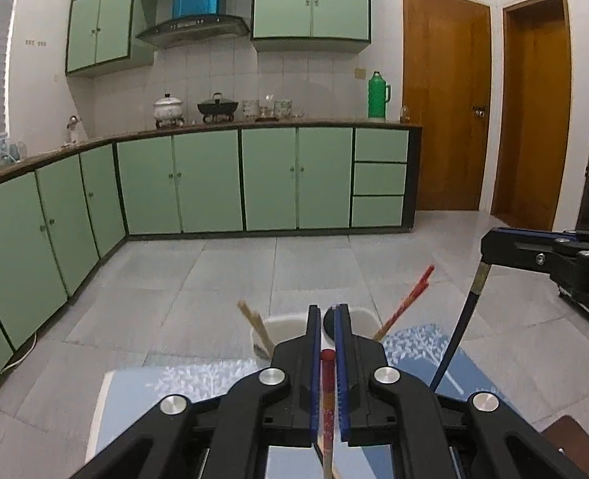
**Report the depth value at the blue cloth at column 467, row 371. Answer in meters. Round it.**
Looks like 0.41 meters.

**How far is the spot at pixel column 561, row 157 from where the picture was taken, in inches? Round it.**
About 65 inches from the camera.

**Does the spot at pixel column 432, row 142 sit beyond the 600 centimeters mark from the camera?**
No

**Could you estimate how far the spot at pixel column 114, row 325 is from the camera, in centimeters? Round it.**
Around 129 centimeters.

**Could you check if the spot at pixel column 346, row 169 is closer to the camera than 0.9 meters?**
No

